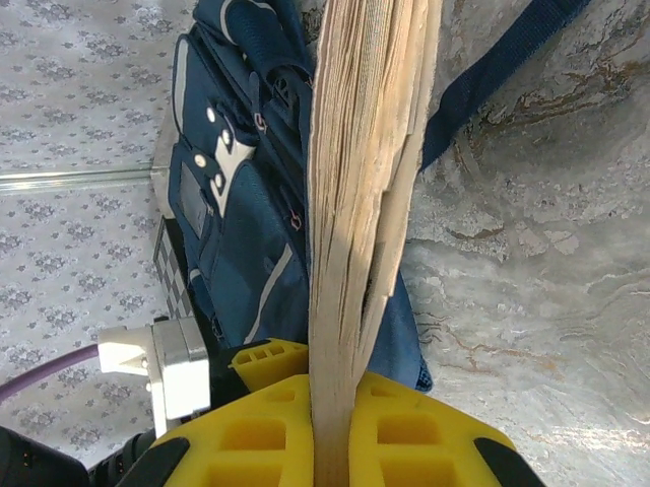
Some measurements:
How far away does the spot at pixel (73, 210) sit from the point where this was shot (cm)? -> 85 cm
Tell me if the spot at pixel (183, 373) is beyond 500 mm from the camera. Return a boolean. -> false
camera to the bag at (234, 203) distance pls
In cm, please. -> 37 cm
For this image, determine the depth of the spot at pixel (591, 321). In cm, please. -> 20 cm
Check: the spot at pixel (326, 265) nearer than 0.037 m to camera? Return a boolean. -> false
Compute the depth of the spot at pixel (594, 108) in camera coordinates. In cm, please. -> 18 cm
